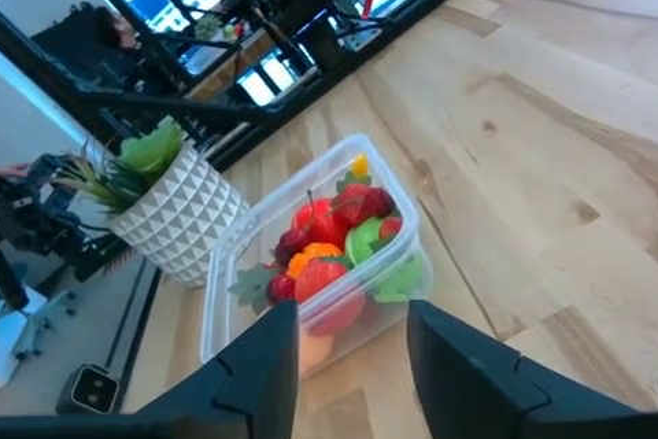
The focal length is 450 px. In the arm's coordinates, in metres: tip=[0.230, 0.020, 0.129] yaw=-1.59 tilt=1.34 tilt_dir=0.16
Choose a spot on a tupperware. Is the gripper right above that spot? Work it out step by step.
Tupperware: pixel (244, 258)
Where the gripper would land: below the picture
Gap right in the picture ≈ -0.172 m
Gap up in the picture ≈ 0.236 m
Picture right, in the arm's axes = (cos(yaw), sin(yaw)) = (cos(-1.59), sin(-1.59)) = (-0.019, -1.000)
Picture up, in the arm's axes = (-sin(yaw), cos(yaw)) = (1.000, -0.019)
Move = gap right × picture right + gap up × picture up = -0.172 × (-0.019, -1.000) + 0.236 × (1.000, -0.019) = (0.239, 0.168) m
Goal = tip + move = (0.230, 0.020) + (0.239, 0.168) = (0.469, 0.188) m
Distance to move = √(0.239² + 0.168²) = 0.292 m
Lined up (within 0.02 m)? 0.292 ≥ 0.02, so no
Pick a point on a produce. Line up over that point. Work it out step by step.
Produce: pixel (337, 243)
Where the gripper would land: below the picture
Gap right in the picture ≈ -0.076 m
Gap up in the picture ≈ 0.194 m
Picture right, in the arm's axes = (cos(yaw), sin(yaw)) = (cos(-1.59), sin(-1.59)) = (-0.019, -1.000)
Picture up, in the arm's axes = (-sin(yaw), cos(yaw)) = (1.000, -0.019)
Move = gap right × picture right + gap up × picture up = -0.076 × (-0.019, -1.000) + 0.194 × (1.000, -0.019) = (0.195, 0.072) m
Goal = tip + move = (0.230, 0.020) + (0.195, 0.072) = (0.425, 0.092) m
Distance to move = √(0.195² + 0.072²) = 0.208 m
Lined up before moving (within 0.02 m)? 0.208 ≥ 0.02, so no
